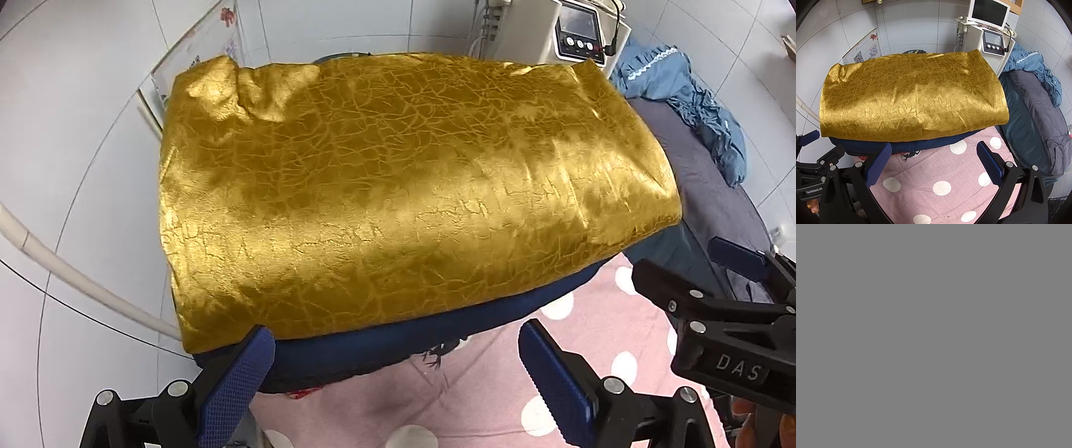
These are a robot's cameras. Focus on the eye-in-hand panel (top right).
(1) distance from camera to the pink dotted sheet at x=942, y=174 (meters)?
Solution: approximately 0.363 meters
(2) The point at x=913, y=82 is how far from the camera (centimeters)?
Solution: approximately 21.4 centimeters
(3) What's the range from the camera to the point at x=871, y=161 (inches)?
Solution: approximately 2.6 inches
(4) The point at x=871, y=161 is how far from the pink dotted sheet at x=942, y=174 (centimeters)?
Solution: approximately 37.2 centimeters
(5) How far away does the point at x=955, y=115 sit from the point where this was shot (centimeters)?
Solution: approximately 20.9 centimeters
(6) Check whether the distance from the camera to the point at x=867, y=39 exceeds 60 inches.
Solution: no
